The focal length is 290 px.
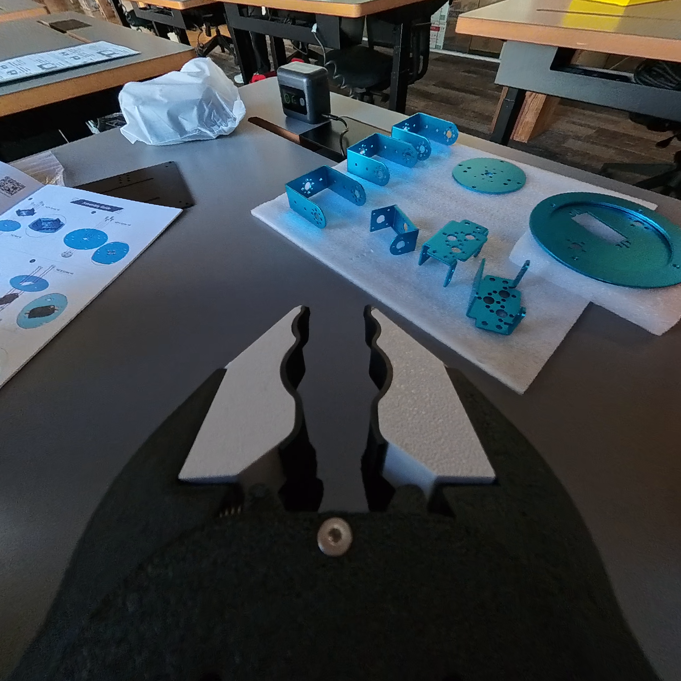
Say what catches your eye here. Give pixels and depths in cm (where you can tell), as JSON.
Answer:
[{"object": "small bracket", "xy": [398, 227]}, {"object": "round disc", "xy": [489, 176], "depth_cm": 33.0}, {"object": "large ring", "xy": [604, 239]}, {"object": "white foam sheet", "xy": [372, 272], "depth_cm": 25.5}]

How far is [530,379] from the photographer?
0.191 m

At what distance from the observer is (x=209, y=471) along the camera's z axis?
0.210 feet

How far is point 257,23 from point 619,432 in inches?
83.98

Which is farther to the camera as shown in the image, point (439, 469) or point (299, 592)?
point (439, 469)

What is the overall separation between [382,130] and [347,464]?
0.470m

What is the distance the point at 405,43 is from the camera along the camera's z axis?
127.7 centimetres

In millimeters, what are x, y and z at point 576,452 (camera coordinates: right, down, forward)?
(138, 66, 168)

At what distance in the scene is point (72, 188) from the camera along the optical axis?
0.361 meters

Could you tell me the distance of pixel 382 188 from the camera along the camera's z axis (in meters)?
0.329

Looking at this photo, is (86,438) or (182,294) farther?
(182,294)

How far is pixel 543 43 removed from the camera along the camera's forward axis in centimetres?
71.9

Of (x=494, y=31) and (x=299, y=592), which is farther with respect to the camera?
(x=494, y=31)

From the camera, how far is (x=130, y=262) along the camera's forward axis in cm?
28.5

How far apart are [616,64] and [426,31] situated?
1276 mm

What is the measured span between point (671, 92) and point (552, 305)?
896mm

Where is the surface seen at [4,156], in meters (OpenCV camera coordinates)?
(-0.863, -0.472, 0.734)

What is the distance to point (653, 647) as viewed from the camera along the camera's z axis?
0.404 feet
